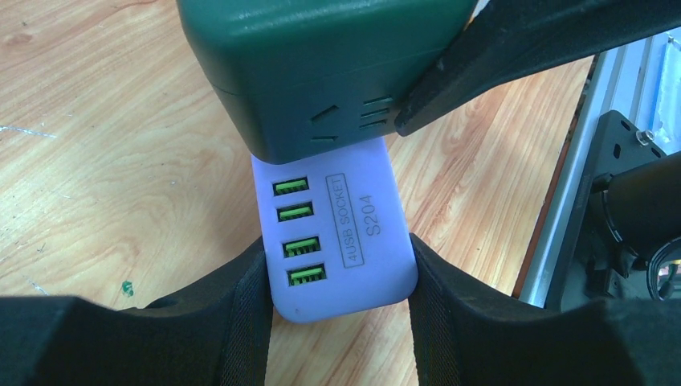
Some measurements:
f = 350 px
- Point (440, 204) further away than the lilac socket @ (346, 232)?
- yes
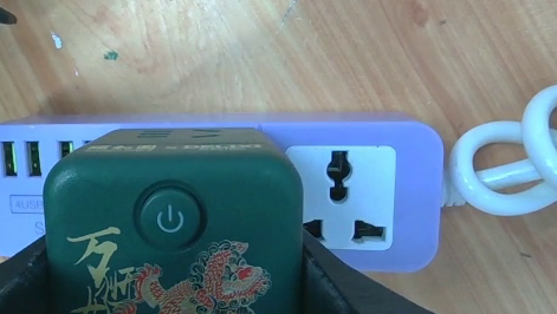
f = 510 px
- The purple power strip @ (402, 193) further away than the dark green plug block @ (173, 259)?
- yes
